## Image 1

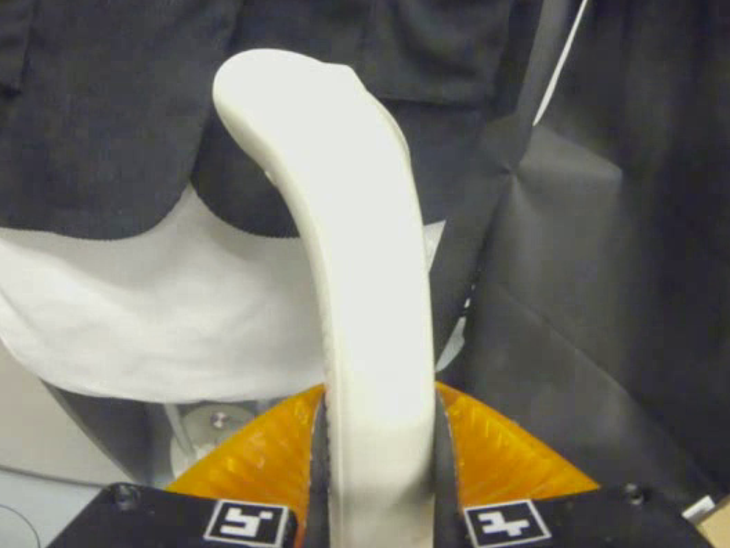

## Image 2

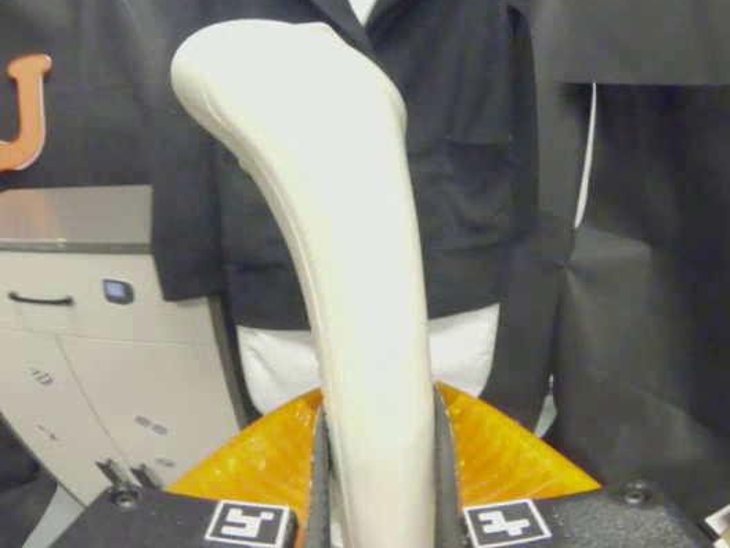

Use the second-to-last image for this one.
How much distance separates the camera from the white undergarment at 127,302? The camera is 25.9cm from the white undergarment at 127,302.
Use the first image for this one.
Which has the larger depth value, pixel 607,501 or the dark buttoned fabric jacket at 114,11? The dark buttoned fabric jacket at 114,11 is the more distant one.
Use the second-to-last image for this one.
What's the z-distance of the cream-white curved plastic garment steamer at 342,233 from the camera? 12.6cm.
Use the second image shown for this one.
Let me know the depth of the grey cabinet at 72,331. The depth is 51.8cm.
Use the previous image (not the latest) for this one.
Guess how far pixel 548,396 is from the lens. 92.8cm.
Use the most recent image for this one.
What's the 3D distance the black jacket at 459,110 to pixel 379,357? My estimate is 43.3cm.
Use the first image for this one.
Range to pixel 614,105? It's 65.4cm away.
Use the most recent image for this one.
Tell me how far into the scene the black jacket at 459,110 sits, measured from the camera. Approximately 46.6cm.
